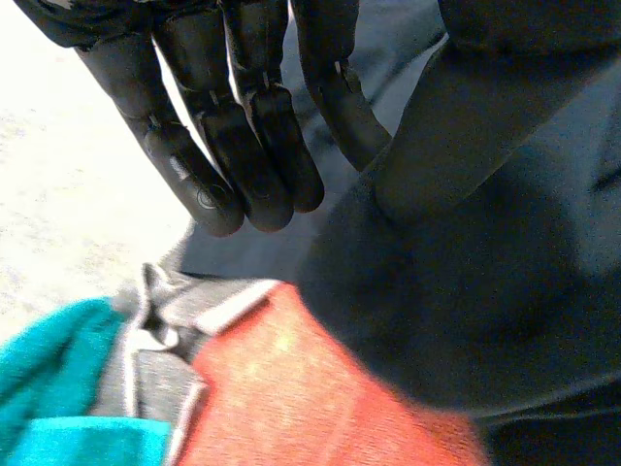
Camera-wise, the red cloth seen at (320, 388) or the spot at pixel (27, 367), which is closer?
The red cloth seen at (320, 388)

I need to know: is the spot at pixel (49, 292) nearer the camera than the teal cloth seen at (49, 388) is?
No

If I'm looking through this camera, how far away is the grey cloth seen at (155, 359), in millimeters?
About 272mm

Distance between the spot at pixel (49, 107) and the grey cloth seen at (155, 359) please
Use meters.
About 0.405m

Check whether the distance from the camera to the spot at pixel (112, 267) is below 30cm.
No

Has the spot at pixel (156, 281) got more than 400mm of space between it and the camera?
No

